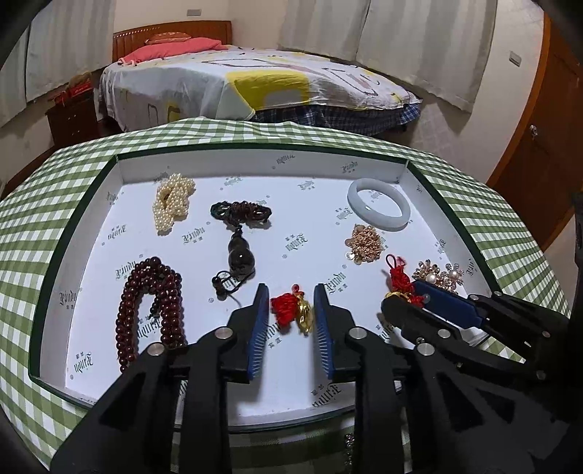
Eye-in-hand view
[request] the point at (127, 276) or the point at (340, 70) nearer to camera
A) the point at (127, 276) B) the point at (340, 70)
[reply] A
[request] i need the depth for the point at (444, 213)
A) 19.0 centimeters B) 9.0 centimeters
[reply] A
[request] what is distance of the point at (144, 286) to the camera
A) 5.5 centimeters B) 25.1 centimeters C) 11.7 centimeters D) 2.6 centimeters
[reply] C
[request] How far away does the point at (396, 85) sit from the point where this was shot?
A) 221.7 centimeters B) 457.6 centimeters C) 107.4 centimeters
[reply] C
